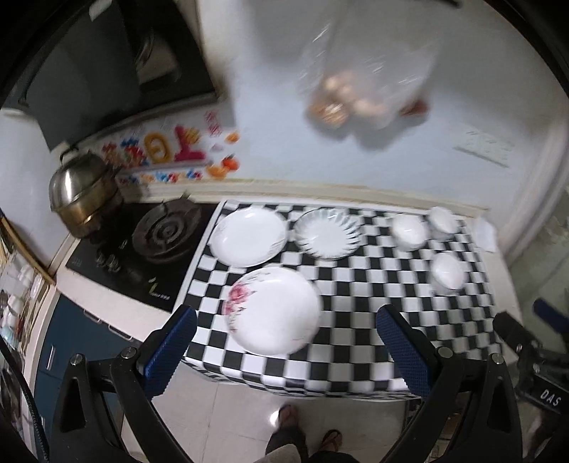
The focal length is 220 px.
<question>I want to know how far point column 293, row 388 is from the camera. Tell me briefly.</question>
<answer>Close to 14.0 inches.</answer>
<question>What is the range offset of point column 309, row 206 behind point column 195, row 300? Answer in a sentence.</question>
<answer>That's about 7.6 inches.</answer>
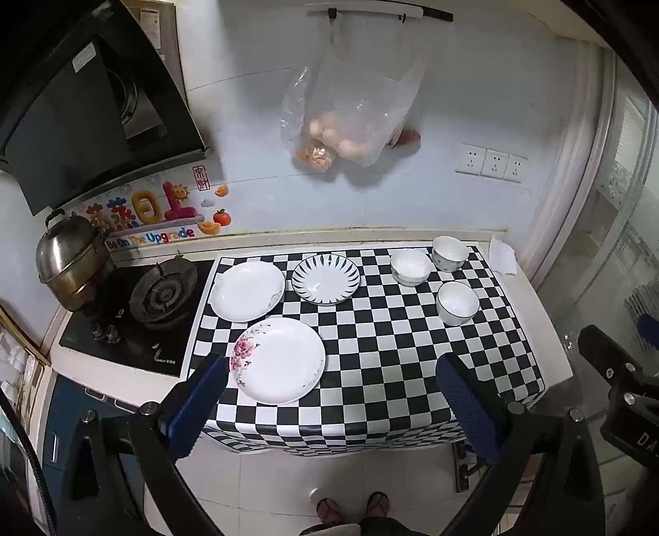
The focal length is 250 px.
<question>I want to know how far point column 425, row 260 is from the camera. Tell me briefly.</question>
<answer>Close to 25.0 inches.</answer>
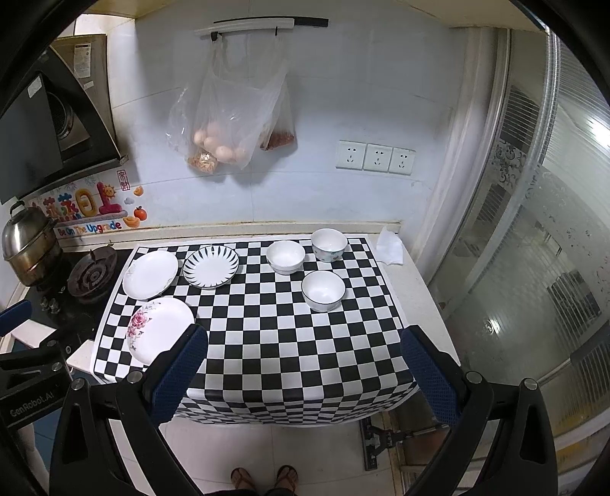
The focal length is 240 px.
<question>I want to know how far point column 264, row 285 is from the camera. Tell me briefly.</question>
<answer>Close to 25.4 inches.</answer>
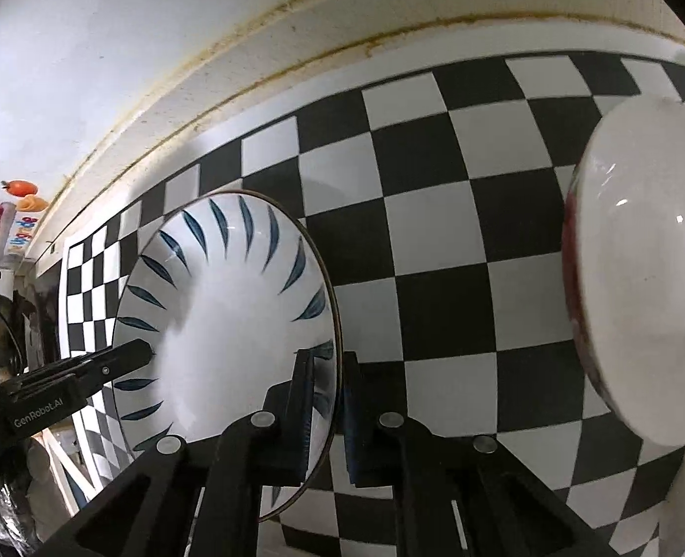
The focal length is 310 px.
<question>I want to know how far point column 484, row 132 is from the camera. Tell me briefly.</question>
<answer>Close to 4.8 inches.</answer>
